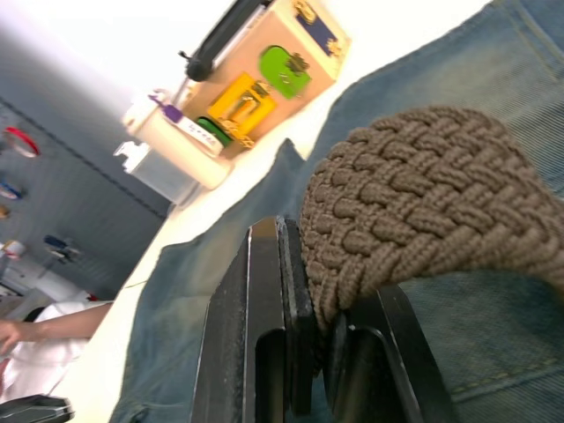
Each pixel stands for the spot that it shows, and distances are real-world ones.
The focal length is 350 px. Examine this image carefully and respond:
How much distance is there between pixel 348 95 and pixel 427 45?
0.296ft

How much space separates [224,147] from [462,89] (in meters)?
0.438

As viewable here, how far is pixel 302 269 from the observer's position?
0.220 ft

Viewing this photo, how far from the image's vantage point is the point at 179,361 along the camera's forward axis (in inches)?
11.48

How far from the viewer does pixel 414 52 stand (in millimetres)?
321

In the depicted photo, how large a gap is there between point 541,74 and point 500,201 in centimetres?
17.6

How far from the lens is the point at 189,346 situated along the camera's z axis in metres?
0.296

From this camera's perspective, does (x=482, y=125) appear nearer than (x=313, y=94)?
Yes

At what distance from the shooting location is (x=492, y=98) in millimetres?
202

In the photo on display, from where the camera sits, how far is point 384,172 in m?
0.061

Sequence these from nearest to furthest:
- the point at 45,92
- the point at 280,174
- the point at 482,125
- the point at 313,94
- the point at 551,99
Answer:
the point at 482,125
the point at 551,99
the point at 280,174
the point at 313,94
the point at 45,92

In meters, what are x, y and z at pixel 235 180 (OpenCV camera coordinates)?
(-0.073, -0.046, 0.550)

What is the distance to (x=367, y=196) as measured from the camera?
61 mm

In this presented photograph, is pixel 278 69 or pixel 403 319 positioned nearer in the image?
pixel 403 319

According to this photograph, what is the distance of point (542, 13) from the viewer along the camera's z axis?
0.210 metres

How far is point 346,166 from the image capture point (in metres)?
0.067

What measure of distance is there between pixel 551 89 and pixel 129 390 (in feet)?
1.266

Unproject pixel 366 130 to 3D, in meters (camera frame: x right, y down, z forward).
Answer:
(0.017, -0.015, 0.067)

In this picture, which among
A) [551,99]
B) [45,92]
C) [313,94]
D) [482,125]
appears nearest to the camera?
[482,125]

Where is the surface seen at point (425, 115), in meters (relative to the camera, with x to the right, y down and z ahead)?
(0.027, -0.017, 0.064)

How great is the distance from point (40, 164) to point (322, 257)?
1081 mm

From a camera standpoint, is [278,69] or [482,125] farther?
[278,69]

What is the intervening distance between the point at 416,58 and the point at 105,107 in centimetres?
76.8
